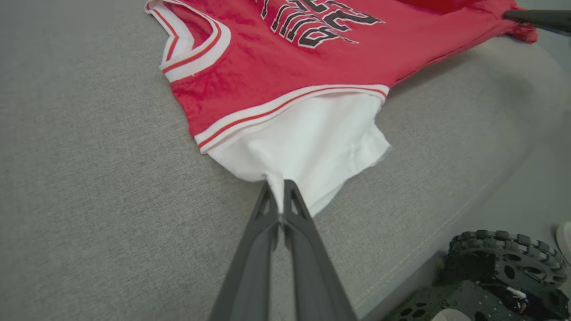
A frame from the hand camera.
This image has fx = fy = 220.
Input: How much farther into the scene does point <376, 169> lie than point <130, 144> in centimetres? Just the number.
Output: 4.2
Input: How much farther into the scene does point <152, 150> lie than point <134, 264> in centimetres? Just the number.
Output: 3.2
Input: What's the straight distance from point <132, 147> over to point <80, 183> in centimetres? Just the number.
Output: 4.1
